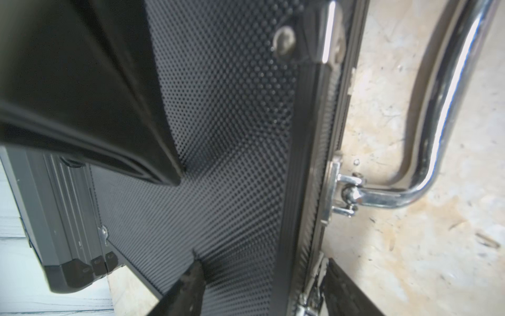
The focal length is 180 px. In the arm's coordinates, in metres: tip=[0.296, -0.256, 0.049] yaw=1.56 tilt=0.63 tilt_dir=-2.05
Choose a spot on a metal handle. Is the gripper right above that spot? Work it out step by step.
Metal handle: at (427, 153)
Where the gripper would land: (286, 230)
Gap right in the image ≈ 0.066 m
Gap up in the image ≈ 0.057 m
Image right, in the arm's axes = (cos(yaw), sin(yaw)) = (cos(1.56), sin(1.56)) = (0.011, 1.000)
Image up, in the arm's axes = (-sin(yaw), cos(yaw)) = (-1.000, 0.011)
Move = gap right × image right + gap up × image up = 0.066 × (0.011, 1.000) + 0.057 × (-1.000, 0.011) = (-0.056, 0.067) m
Target = tip + move = (0.296, -0.256) + (-0.056, 0.067) = (0.240, -0.189) m
Distance to move = √((-0.056)² + 0.067²) = 0.087 m
Lined up (within 0.02 m)? 0.087 ≥ 0.02, so no
